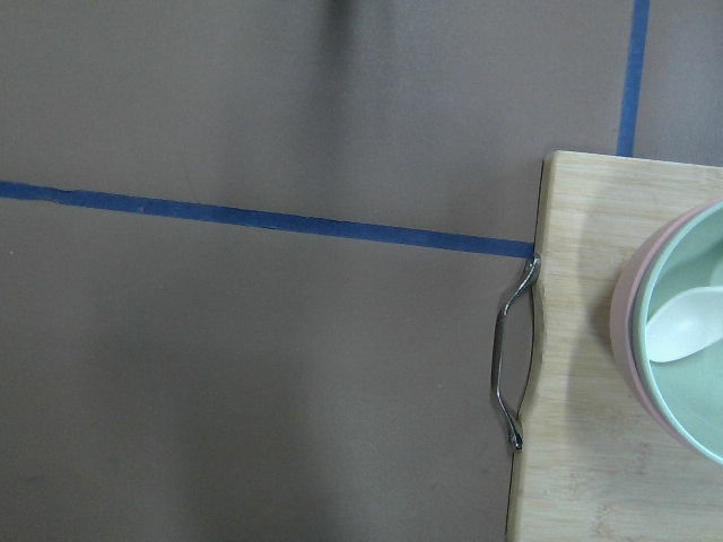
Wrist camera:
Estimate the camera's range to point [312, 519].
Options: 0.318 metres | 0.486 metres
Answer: 0.318 metres
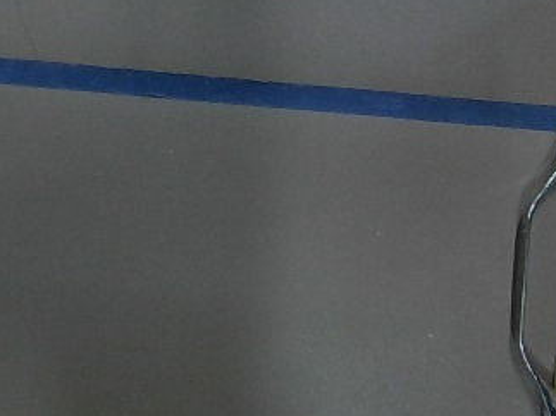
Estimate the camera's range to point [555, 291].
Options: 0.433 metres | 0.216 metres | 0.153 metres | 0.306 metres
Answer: 0.306 metres
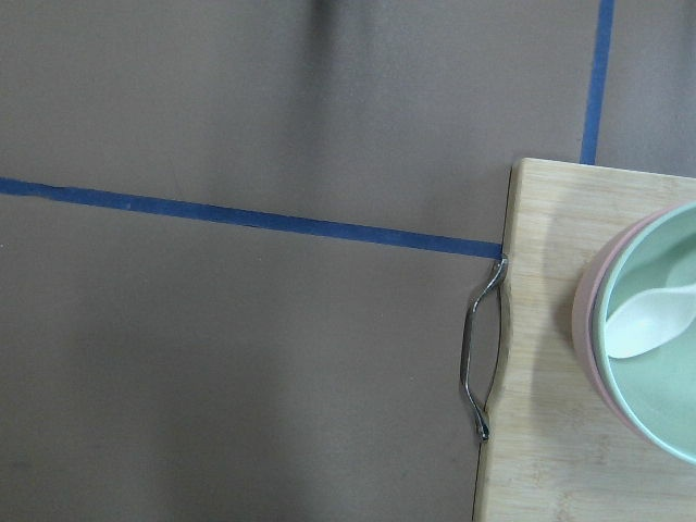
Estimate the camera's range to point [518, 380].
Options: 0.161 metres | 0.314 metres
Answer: 0.314 metres
